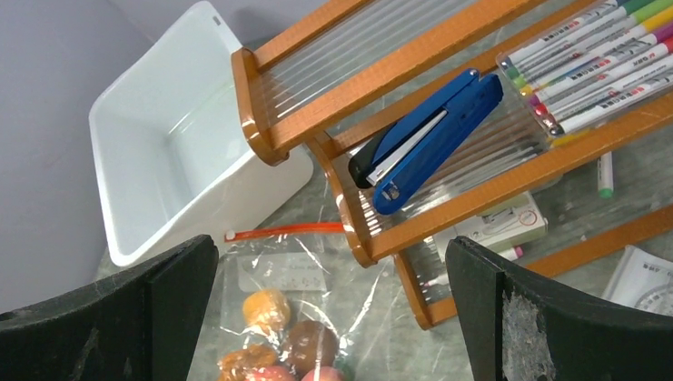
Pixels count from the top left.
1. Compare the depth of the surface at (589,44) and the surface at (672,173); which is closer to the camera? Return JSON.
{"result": "surface at (589,44)"}
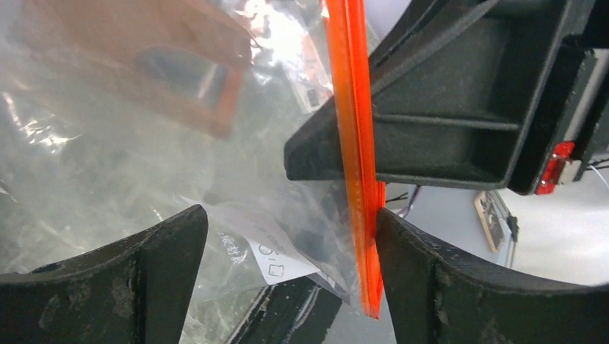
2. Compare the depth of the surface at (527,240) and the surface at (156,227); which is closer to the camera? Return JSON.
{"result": "surface at (156,227)"}
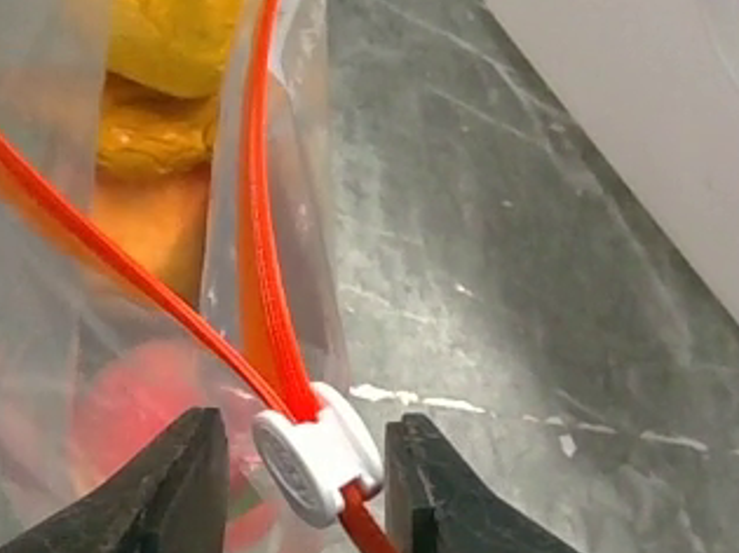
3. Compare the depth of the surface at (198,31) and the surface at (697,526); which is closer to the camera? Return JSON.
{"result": "surface at (198,31)"}
